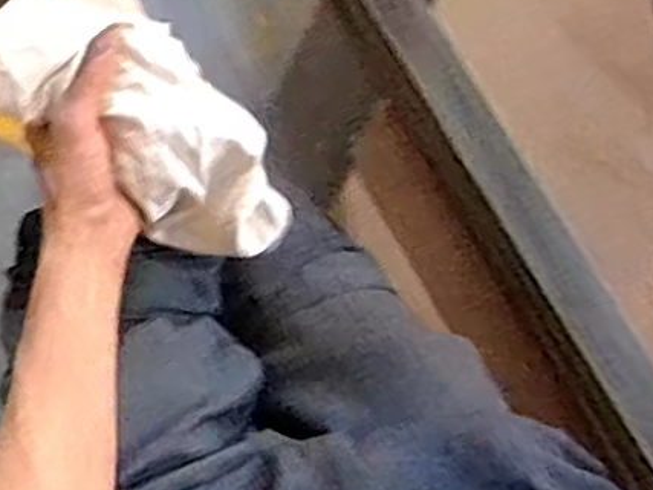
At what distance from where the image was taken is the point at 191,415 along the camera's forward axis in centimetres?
51.6

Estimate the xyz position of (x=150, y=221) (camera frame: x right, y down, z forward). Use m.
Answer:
(-0.108, -0.014, 0.520)

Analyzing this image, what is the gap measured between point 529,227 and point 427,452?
0.302 m

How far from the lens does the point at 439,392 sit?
0.567 meters

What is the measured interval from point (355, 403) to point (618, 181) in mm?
454

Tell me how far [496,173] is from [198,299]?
32.4 cm

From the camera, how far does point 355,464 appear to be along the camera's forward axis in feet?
1.691

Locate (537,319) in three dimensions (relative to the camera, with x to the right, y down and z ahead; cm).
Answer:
(16.5, 6.0, 79.0)

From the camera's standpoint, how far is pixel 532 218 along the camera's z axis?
0.781 m

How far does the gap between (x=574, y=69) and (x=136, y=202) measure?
531mm

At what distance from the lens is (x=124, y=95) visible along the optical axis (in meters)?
0.490

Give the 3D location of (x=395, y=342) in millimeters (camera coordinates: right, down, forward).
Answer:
(39, 63, 591)

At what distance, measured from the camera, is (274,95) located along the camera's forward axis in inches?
36.29

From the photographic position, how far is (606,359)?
0.775 m

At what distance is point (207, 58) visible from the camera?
945mm

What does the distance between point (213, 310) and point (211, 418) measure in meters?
0.077

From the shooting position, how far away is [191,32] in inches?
37.68
